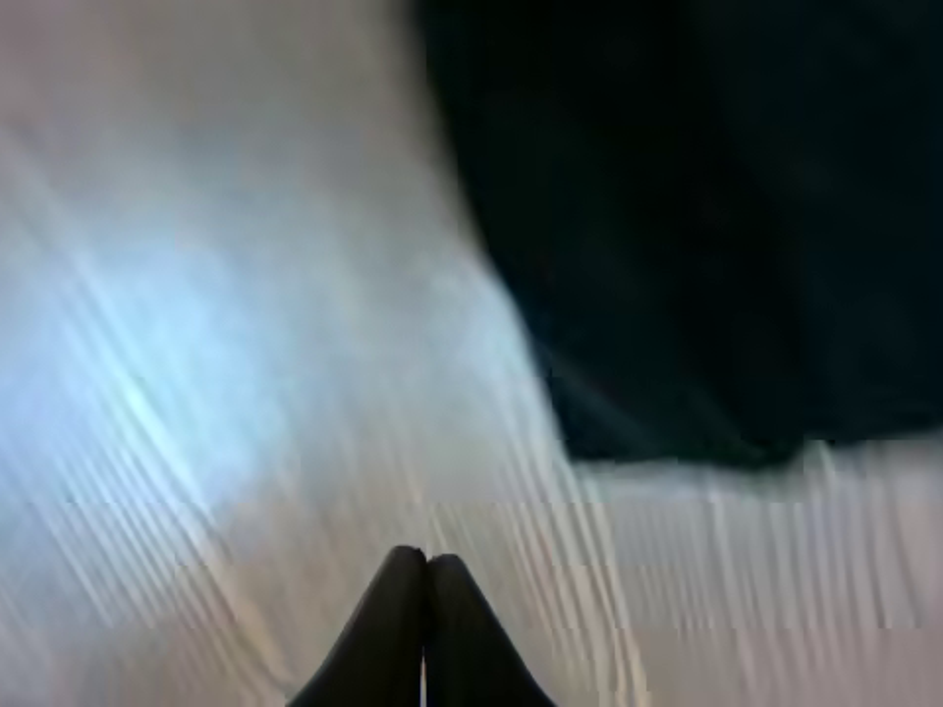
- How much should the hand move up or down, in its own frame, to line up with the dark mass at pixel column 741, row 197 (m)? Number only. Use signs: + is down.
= -0.026
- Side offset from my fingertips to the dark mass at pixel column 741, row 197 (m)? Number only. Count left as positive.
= -0.105
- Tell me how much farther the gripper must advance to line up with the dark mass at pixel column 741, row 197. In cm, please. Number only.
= 14.5
